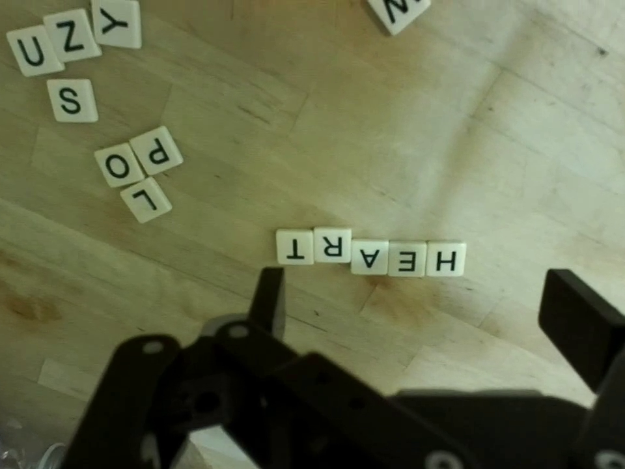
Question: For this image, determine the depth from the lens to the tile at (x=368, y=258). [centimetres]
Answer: 24.3cm

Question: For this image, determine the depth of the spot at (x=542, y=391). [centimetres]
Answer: 27.3cm

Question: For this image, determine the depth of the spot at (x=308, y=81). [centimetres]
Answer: 20.9cm

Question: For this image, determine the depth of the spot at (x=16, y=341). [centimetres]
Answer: 28.8cm

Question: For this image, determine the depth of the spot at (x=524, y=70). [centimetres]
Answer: 19.9cm

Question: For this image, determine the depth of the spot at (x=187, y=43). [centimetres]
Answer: 20.6cm

